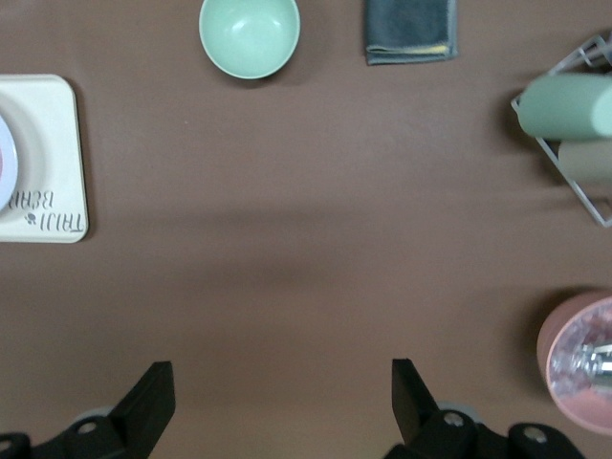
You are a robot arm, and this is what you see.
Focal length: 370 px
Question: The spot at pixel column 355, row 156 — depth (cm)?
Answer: approximately 55.7 cm

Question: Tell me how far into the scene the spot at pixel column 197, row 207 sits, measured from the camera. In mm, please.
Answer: approximately 595 mm

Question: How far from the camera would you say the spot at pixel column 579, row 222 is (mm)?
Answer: approximately 541 mm

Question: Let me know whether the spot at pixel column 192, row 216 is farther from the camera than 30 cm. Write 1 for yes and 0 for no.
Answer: 1

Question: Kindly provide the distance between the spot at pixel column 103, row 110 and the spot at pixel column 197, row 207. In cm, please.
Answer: approximately 21.3 cm

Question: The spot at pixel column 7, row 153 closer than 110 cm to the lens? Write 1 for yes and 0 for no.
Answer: 1

